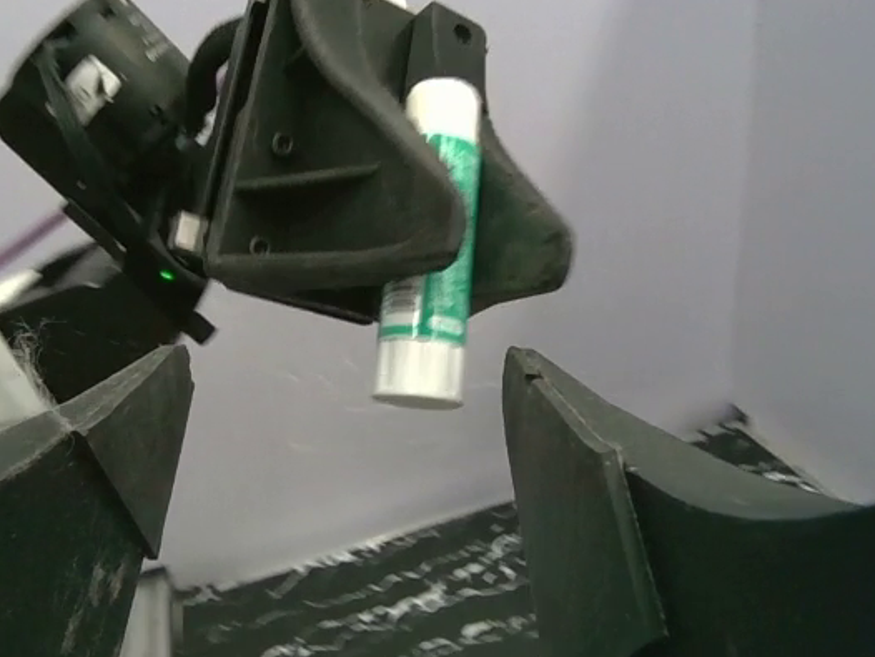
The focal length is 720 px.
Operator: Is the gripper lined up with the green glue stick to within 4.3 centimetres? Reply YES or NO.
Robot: YES
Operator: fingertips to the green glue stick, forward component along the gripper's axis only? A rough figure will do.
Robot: 1 centimetre
